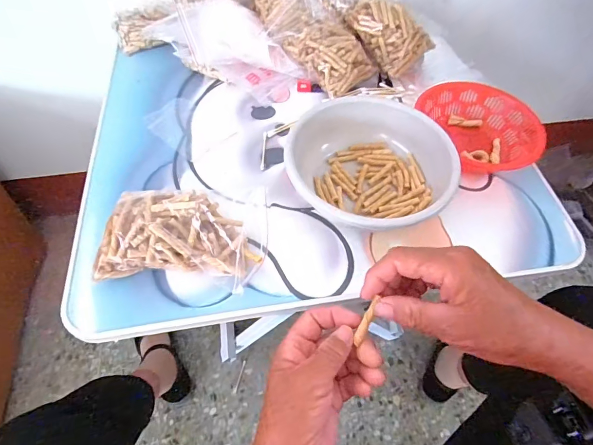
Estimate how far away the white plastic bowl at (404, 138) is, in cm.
45.1
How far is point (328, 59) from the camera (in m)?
0.553
